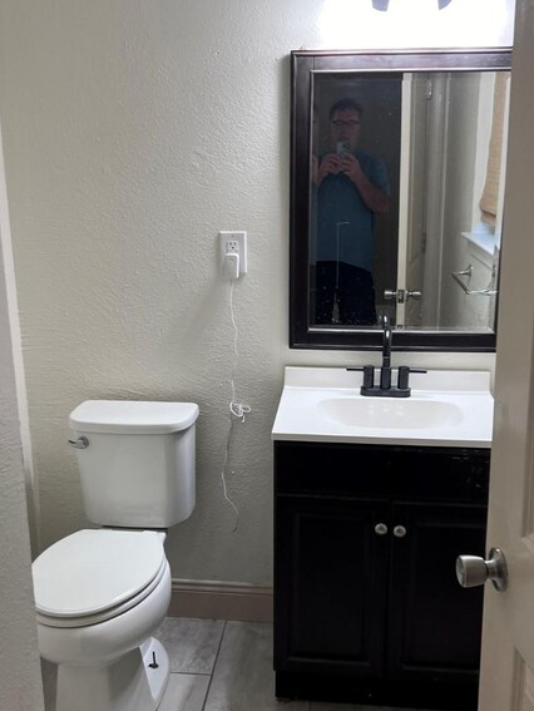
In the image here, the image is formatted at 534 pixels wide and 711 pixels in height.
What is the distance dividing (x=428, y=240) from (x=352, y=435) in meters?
0.67

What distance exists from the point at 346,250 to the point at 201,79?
0.65 metres

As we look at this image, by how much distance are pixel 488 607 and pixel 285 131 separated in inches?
60.0

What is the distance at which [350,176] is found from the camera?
220cm

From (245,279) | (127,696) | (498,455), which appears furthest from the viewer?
(245,279)

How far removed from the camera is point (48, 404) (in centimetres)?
245

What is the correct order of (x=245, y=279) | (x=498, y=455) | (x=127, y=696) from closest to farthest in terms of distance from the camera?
(x=498, y=455) < (x=127, y=696) < (x=245, y=279)

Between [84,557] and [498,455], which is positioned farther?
[84,557]

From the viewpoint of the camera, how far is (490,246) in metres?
2.18

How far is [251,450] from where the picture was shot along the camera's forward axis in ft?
7.95

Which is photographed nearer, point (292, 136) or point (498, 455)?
point (498, 455)

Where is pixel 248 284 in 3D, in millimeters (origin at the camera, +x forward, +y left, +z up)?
(2304, 55, 218)

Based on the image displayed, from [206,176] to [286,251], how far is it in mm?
327

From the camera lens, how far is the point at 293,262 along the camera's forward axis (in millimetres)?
2264

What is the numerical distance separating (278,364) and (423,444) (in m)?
0.63

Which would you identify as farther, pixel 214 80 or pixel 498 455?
pixel 214 80

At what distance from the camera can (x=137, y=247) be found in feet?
7.60

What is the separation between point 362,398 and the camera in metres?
2.23

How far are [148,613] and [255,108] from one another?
4.71ft

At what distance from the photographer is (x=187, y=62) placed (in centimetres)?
220

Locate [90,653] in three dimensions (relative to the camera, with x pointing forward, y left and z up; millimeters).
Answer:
(1787, 425, -720)

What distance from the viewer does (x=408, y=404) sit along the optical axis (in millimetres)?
2209

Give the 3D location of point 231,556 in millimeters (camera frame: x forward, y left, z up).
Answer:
(2503, 120, -676)
